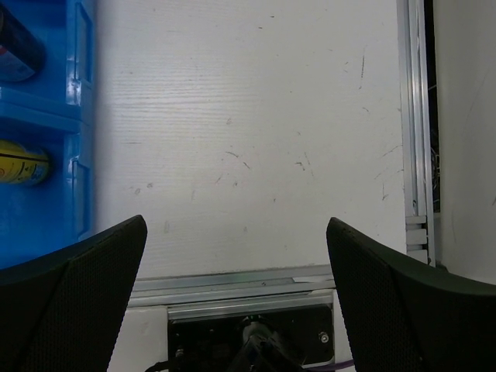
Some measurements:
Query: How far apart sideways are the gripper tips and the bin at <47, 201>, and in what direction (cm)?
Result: 21.4 cm left
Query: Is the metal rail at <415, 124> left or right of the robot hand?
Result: Right
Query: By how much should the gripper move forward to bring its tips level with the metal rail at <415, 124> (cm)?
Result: 26.6 cm
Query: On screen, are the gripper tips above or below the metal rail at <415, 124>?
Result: Below
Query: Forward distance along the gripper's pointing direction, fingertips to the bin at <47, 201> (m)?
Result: 0.115 m
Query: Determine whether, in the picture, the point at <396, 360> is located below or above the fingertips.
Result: Below
